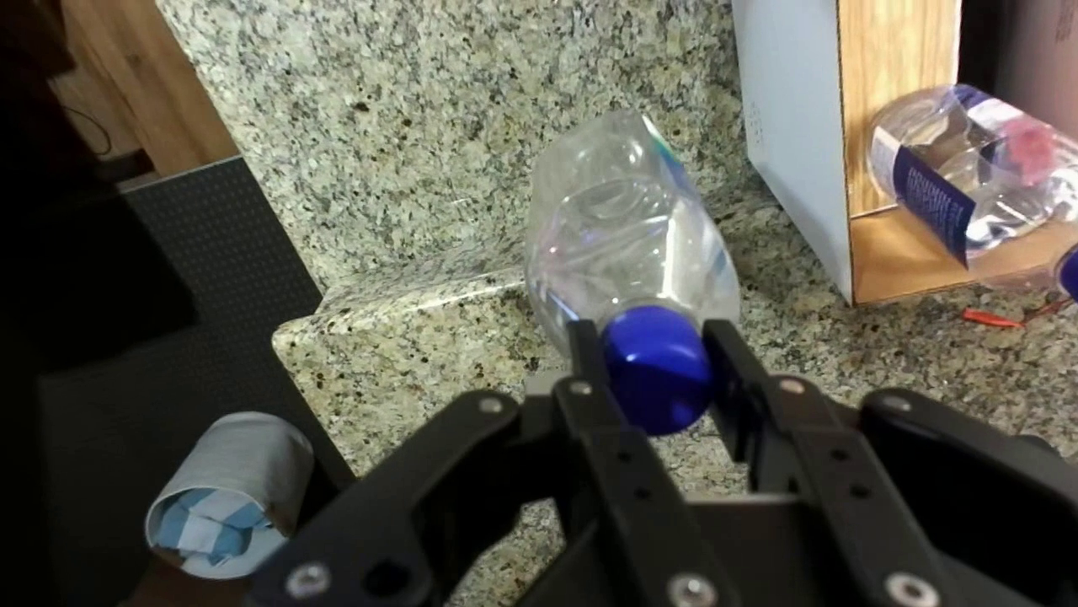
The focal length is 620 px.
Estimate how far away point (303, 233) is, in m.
0.63
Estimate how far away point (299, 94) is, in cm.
55.5
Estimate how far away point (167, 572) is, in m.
1.95
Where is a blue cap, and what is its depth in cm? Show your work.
Position in the image: (658, 379)
Endpoints: (633, 308), (682, 430)
Apparent span = √((682 - 633)² + (430 - 308)²) = 131 px
True span ≈ 3.4 cm
Depth = focal length × true span / apparent span = 620 × 3.4 / 131 = 16.1 cm
